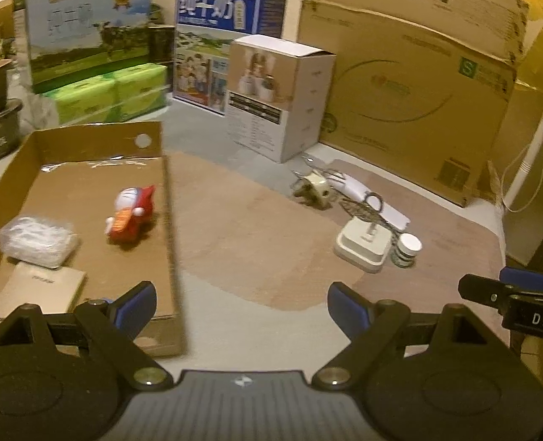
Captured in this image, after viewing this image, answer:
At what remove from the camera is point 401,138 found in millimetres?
512

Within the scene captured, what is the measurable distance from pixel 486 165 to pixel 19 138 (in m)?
1.068

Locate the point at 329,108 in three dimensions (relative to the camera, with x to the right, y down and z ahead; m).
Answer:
(0.111, -0.209, 0.557)

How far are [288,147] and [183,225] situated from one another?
0.233m

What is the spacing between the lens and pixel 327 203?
1.414 ft

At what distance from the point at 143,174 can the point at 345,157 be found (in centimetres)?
36.1

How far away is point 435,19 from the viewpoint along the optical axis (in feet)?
1.218

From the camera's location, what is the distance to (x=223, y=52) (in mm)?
548

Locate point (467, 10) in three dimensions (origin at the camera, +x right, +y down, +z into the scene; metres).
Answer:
(0.319, -0.320, 0.335)

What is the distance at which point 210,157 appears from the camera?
49.4 centimetres

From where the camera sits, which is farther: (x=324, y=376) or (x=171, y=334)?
(x=171, y=334)

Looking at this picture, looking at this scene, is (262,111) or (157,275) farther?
(262,111)

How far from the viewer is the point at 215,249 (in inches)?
13.65

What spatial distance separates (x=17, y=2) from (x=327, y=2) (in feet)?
1.875

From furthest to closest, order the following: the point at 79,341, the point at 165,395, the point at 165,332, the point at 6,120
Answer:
the point at 6,120
the point at 165,332
the point at 79,341
the point at 165,395

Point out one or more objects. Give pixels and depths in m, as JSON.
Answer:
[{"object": "cardboard tray", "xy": [164, 212], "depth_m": 0.372}, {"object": "toy", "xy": [131, 213], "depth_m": 0.307}]

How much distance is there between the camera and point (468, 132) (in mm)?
438

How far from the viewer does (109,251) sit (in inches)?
12.24
